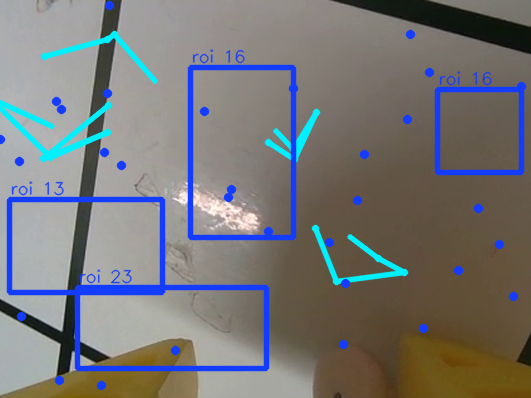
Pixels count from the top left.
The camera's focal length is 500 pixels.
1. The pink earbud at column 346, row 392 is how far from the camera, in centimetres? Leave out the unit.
9.9
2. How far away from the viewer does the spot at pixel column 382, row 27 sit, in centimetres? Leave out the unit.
8.4
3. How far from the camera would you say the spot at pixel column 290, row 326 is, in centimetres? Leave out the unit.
10.7
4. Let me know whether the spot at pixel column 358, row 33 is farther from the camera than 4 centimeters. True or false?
true
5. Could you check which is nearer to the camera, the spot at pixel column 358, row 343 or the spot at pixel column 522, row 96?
spot at pixel column 522, row 96
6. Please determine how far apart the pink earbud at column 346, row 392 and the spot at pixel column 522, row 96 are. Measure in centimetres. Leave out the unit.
6.4
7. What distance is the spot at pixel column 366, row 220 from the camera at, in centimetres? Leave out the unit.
9.4
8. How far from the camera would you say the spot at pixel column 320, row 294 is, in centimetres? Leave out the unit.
10.2
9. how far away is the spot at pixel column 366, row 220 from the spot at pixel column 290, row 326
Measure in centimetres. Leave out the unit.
3.0
